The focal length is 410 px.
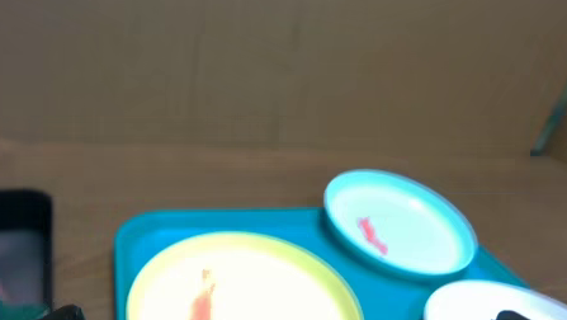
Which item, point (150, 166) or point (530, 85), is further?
point (530, 85)

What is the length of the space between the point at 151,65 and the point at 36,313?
14.95 inches

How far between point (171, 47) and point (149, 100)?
8.1 centimetres

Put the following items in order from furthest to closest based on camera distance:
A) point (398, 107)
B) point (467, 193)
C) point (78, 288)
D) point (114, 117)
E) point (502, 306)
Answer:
point (398, 107)
point (467, 193)
point (114, 117)
point (502, 306)
point (78, 288)

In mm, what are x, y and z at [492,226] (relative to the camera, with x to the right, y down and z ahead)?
(302, 96, 584)

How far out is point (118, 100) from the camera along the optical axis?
0.57m

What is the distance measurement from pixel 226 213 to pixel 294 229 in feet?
0.27

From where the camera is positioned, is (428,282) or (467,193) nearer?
(428,282)

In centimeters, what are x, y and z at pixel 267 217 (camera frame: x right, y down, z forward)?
(-1.9, 6.6, 47.0)

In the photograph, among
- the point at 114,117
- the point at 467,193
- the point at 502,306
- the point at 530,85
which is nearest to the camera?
the point at 502,306

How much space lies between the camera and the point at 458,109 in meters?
0.82

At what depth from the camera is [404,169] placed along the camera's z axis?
2.349ft

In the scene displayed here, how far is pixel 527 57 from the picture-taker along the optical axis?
0.84m

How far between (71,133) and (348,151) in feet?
1.45

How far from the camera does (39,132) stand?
0.55m

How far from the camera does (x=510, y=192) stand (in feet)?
2.37

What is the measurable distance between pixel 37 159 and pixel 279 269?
334mm

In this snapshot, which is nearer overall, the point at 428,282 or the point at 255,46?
the point at 428,282

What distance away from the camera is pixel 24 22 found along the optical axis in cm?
49.2

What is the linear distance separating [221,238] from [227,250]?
0.045 ft

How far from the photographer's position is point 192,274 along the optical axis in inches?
14.31

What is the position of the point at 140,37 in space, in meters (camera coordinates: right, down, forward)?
(-0.187, -0.159, 0.547)

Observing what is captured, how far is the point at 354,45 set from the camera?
2.209 ft
